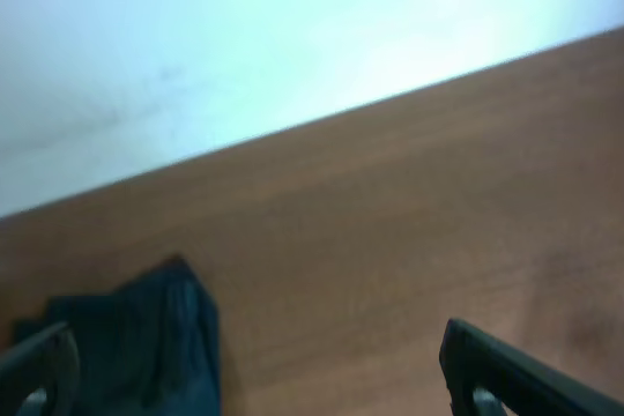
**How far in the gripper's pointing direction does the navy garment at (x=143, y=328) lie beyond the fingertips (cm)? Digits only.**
26.7

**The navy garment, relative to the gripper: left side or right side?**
left

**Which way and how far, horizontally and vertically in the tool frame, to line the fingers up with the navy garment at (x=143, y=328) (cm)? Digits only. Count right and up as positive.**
-14.2, -25.3

